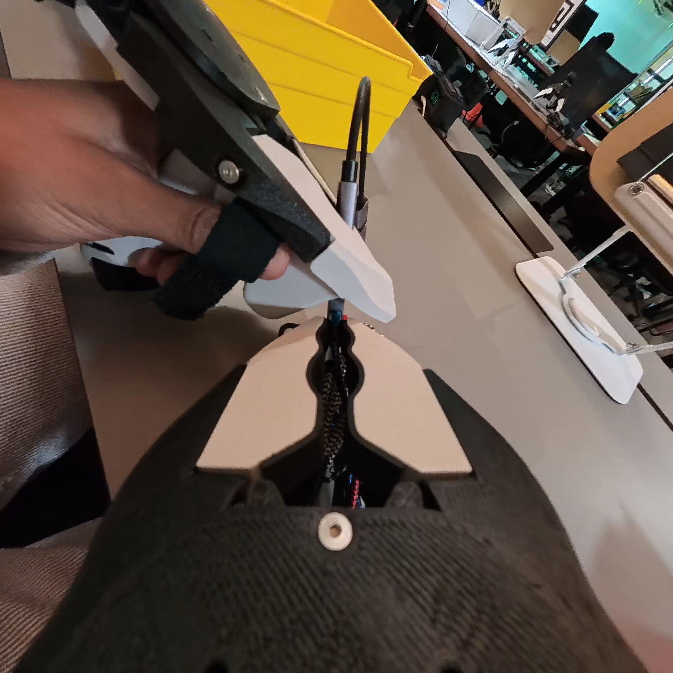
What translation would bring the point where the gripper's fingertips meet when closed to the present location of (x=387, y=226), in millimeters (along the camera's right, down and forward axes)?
(58, -118, 176)

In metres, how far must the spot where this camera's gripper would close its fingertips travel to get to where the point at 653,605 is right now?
0.354

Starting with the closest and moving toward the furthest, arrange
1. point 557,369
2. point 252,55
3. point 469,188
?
point 252,55 → point 557,369 → point 469,188

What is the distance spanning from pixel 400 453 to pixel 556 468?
10.96 inches

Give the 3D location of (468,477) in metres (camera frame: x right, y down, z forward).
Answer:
(0.030, 0.032, 0.064)

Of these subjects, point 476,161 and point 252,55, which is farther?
point 476,161

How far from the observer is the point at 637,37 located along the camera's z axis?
4.490 meters

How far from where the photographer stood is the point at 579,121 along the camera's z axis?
1.970 metres

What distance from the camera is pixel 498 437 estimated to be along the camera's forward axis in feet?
0.240

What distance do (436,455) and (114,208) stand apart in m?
0.127

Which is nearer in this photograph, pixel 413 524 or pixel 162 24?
pixel 413 524

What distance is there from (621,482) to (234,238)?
0.418 m

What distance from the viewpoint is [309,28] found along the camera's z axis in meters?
0.224

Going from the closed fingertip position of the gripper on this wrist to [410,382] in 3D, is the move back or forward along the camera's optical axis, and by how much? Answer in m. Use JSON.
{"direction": "back", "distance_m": 0.055}

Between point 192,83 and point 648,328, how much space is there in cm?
368.0

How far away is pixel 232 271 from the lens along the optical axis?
0.348 feet

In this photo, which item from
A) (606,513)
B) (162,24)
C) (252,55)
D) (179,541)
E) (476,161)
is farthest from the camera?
(476,161)

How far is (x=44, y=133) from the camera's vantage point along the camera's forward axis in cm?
8.7

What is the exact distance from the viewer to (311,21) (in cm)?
21.8

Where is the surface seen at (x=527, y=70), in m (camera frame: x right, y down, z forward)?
(1.921, -2.674, 2.837)

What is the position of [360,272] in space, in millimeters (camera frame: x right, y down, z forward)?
(10, -26, 113)

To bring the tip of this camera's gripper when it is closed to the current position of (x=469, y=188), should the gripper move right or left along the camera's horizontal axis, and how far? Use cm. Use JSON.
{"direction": "right", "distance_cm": 23.0}

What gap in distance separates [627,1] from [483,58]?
6015 mm

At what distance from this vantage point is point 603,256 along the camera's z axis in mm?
1785

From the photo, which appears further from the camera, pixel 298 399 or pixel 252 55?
pixel 252 55

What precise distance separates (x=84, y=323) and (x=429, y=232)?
1.142ft

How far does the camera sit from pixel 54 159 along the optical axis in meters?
0.088
